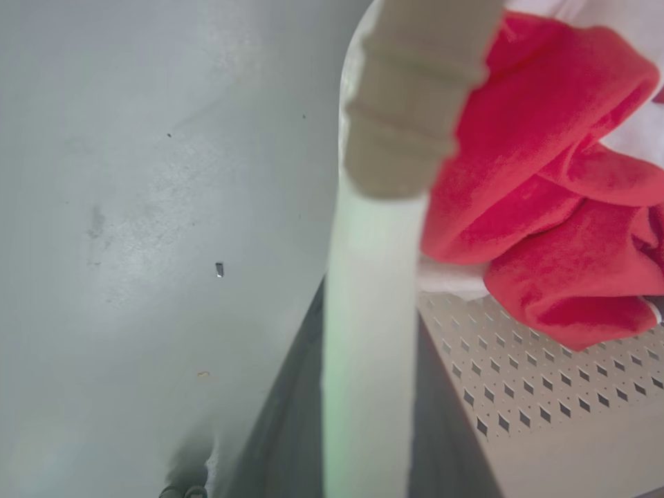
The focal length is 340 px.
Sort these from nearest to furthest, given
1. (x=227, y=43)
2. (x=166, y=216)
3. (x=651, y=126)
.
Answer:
(x=651, y=126)
(x=227, y=43)
(x=166, y=216)

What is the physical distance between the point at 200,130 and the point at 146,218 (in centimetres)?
6.7

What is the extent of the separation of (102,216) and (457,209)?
0.670ft

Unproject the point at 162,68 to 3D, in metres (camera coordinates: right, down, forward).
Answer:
(-0.084, -0.090, 0.174)

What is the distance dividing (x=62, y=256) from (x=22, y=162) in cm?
5.9

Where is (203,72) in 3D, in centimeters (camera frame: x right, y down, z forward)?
(-6.4, -8.9, 17.5)

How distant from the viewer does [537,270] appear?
0.503ft

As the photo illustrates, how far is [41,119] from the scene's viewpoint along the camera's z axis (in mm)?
187

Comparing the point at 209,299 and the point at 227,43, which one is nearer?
the point at 227,43

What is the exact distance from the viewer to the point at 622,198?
0.418 feet

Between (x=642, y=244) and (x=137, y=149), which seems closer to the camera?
(x=642, y=244)

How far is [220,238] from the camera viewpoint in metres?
0.219

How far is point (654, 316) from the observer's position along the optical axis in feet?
0.502

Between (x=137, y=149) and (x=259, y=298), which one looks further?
(x=259, y=298)

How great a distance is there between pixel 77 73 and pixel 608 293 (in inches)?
11.10

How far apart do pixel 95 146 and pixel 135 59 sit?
53mm

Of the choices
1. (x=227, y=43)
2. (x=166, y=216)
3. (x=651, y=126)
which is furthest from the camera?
(x=166, y=216)

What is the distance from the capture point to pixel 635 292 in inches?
5.84

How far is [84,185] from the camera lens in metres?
0.205

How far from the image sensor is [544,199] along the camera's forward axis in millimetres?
139

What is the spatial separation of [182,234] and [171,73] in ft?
0.300

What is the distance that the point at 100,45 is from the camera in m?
0.170

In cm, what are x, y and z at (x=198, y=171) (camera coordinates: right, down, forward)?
(-7.4, -4.4, 19.8)
